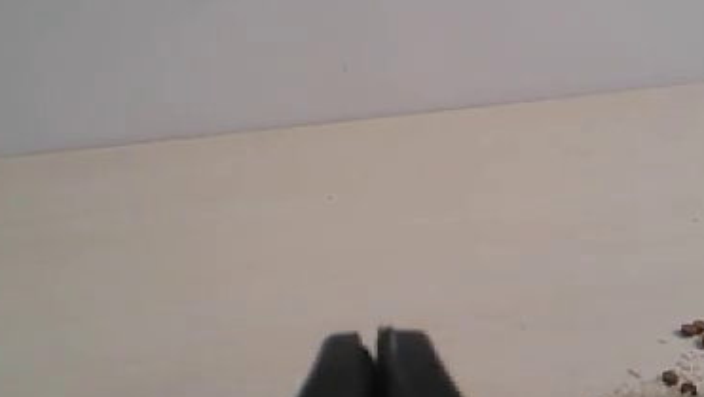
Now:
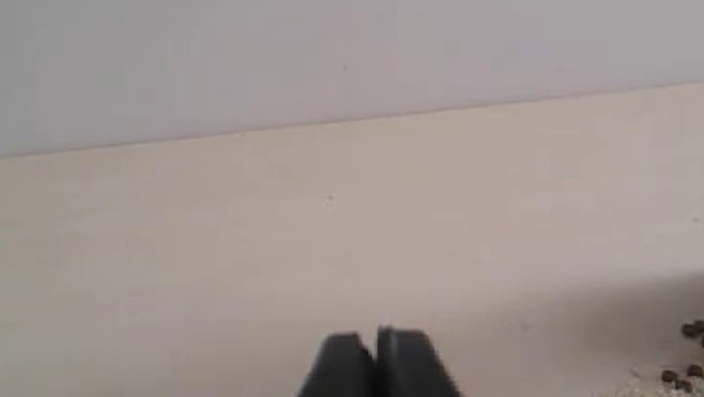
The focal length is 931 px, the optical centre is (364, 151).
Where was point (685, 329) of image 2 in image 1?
[684, 329]
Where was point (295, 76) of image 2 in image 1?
[293, 77]
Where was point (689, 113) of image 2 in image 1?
[688, 113]
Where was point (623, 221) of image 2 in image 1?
[622, 221]
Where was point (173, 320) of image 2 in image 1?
[172, 321]
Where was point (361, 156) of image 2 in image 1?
[360, 157]
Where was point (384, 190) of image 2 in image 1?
[383, 191]
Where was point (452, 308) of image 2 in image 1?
[451, 308]
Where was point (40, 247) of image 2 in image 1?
[39, 249]
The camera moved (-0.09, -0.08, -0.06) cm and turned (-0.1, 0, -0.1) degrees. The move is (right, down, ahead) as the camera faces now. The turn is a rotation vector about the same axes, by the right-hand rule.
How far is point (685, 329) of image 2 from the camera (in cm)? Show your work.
Match in image 1: (684, 329)
Lens distortion: small
Corrected for the turn = (684, 329) rotated by (0.1, 0, 0.1) degrees = (684, 328)
Disparity in x = 684 − 685 = -1 px, too small to triangulate
Estimated depth ≈ 49.0 cm
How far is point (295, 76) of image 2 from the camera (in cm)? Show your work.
Match in image 1: (293, 77)
Lens distortion: small
Corrected for the turn = (293, 77) rotated by (0.1, 0, 0.1) degrees = (293, 75)
Disparity in x = 293 − 295 = -2 px, too small to triangulate
Estimated depth ≈ 70.1 cm
